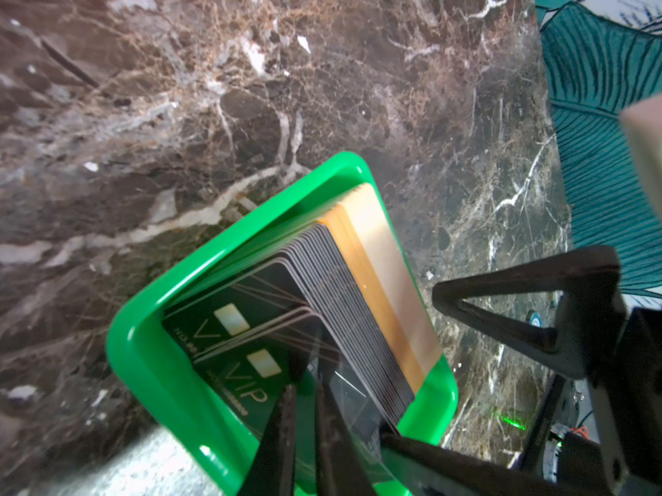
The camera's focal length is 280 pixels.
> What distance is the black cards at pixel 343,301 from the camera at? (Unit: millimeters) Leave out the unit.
97
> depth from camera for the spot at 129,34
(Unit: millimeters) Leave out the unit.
90
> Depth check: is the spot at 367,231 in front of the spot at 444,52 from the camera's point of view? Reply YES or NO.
YES
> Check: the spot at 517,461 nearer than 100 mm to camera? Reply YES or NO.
NO
